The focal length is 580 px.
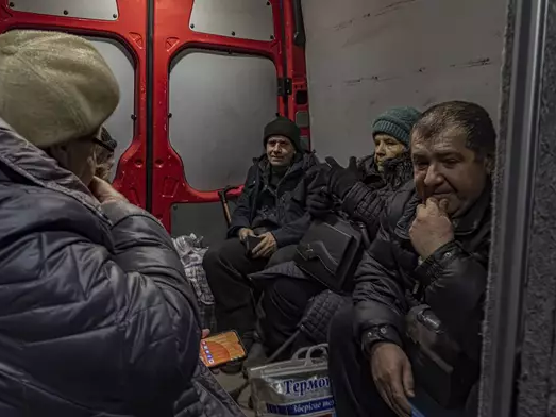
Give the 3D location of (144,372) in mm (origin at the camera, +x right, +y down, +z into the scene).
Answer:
(-200, 245, 850)

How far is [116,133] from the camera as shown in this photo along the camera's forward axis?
3.55 m

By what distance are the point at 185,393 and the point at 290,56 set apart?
3235 mm

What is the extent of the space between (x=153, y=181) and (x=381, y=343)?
2.30 metres

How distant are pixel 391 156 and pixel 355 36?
3.47 ft

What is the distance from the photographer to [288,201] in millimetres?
3275

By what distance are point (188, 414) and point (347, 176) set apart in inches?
73.1

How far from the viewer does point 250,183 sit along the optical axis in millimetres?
3584

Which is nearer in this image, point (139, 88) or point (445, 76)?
point (445, 76)

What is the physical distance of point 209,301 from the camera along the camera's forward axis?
331 centimetres

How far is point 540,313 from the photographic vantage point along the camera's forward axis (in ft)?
1.64

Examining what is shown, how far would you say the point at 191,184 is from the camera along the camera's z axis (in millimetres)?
3798

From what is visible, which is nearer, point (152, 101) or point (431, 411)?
point (431, 411)

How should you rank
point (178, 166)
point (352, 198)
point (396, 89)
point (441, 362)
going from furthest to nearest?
point (178, 166), point (396, 89), point (352, 198), point (441, 362)

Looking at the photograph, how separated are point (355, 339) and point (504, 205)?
1.42 meters

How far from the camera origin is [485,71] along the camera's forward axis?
7.97ft

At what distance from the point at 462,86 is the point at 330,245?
906 millimetres

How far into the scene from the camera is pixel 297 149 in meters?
3.51

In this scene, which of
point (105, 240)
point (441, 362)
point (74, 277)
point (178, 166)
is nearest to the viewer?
point (74, 277)

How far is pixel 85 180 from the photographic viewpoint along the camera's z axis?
1.09 meters

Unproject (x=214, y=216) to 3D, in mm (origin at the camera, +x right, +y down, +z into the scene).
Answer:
(-429, 54, 3855)

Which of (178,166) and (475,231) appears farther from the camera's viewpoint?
(178,166)

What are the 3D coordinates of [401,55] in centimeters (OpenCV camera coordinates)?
(64, -79, 301)
